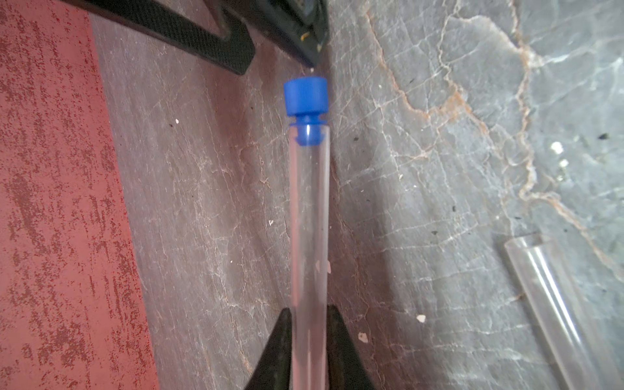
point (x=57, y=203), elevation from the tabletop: 87 millimeters
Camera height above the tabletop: 126 millimeters
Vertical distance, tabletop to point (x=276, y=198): 0 millimeters
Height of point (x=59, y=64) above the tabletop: 51 millimeters
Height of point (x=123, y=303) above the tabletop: 27 millimeters
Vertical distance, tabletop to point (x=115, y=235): 18 millimeters
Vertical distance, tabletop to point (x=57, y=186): 83 millimeters
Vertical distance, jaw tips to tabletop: 57 millimeters
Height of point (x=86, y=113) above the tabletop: 27 millimeters
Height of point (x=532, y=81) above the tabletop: 0 millimeters
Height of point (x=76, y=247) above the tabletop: 75 millimeters
